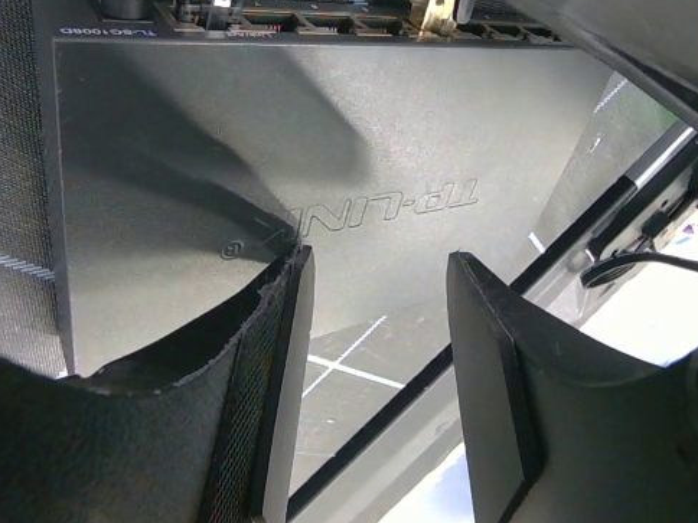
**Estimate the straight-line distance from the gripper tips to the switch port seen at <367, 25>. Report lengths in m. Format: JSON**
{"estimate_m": 0.06}

